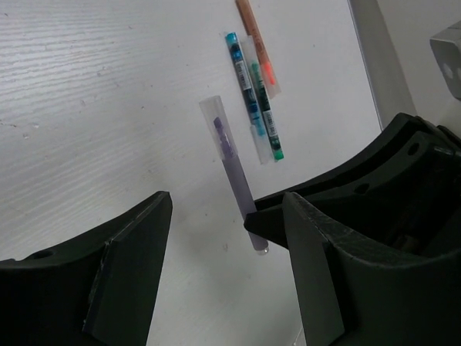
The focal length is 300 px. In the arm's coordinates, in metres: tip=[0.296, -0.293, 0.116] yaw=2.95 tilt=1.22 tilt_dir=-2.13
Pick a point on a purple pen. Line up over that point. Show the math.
Purple pen: at (245, 202)
Going straight down, the gripper lands at: (129, 205)
Gap right in the image ≈ 0.044 m
Gap up in the image ≈ 0.000 m
Image right, in the arm's axes = (cos(yaw), sin(yaw)) = (cos(2.95), sin(2.95)) = (-0.982, 0.190)
Image up, in the arm's axes = (-sin(yaw), cos(yaw)) = (-0.190, -0.982)
Move = gap right * image right + gap up * image up = 0.044 * (-0.982, 0.190) + 0.000 * (-0.190, -0.982) = (-0.043, 0.008) m
Goal = tip + move = (0.296, -0.293) + (-0.043, 0.008) = (0.253, -0.285) m
Length of the move = sqrt((-0.043)^2 + 0.008^2) = 0.044 m
Lined up to begin with (within 0.02 m)? 0.044 >= 0.02, so no
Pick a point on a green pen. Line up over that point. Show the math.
Green pen: at (247, 45)
Going straight down, the gripper lands at: (129, 205)
Gap right in the image ≈ 0.120 m
Gap up in the image ≈ 0.178 m
Image right, in the arm's axes = (cos(yaw), sin(yaw)) = (cos(2.95), sin(2.95)) = (-0.982, 0.190)
Image up, in the arm's axes = (-sin(yaw), cos(yaw)) = (-0.190, -0.982)
Move = gap right * image right + gap up * image up = 0.120 * (-0.982, 0.190) + 0.178 * (-0.190, -0.982) = (-0.152, -0.152) m
Goal = tip + move = (0.296, -0.293) + (-0.152, -0.152) = (0.144, -0.445) m
Length of the move = sqrt((-0.152)^2 + (-0.152)^2) = 0.215 m
Lined up to begin with (within 0.02 m)? 0.215 >= 0.02, so no
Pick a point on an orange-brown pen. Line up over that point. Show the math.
Orange-brown pen: at (243, 5)
Going straight down, the gripper lands at: (129, 205)
Gap right in the image ≈ 0.111 m
Gap up in the image ≈ 0.219 m
Image right, in the arm's axes = (cos(yaw), sin(yaw)) = (cos(2.95), sin(2.95)) = (-0.982, 0.190)
Image up, in the arm's axes = (-sin(yaw), cos(yaw)) = (-0.190, -0.982)
Move = gap right * image right + gap up * image up = 0.111 * (-0.982, 0.190) + 0.219 * (-0.190, -0.982) = (-0.151, -0.194) m
Goal = tip + move = (0.296, -0.293) + (-0.151, -0.194) = (0.145, -0.487) m
Length of the move = sqrt((-0.151)^2 + (-0.194)^2) = 0.246 m
Lined up to begin with (within 0.02 m)? 0.246 >= 0.02, so no
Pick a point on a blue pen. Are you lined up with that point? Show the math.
Blue pen: at (231, 39)
Going straight down, the gripper lands at: (129, 205)
Gap right in the image ≈ 0.095 m
Gap up in the image ≈ 0.173 m
Image right, in the arm's axes = (cos(yaw), sin(yaw)) = (cos(2.95), sin(2.95)) = (-0.982, 0.190)
Image up, in the arm's axes = (-sin(yaw), cos(yaw)) = (-0.190, -0.982)
Move = gap right * image right + gap up * image up = 0.095 * (-0.982, 0.190) + 0.173 * (-0.190, -0.982) = (-0.126, -0.152) m
Goal = tip + move = (0.296, -0.293) + (-0.126, -0.152) = (0.170, -0.445) m
Length of the move = sqrt((-0.126)^2 + (-0.152)^2) = 0.197 m
Lined up (within 0.02 m)? 0.197 >= 0.02, so no
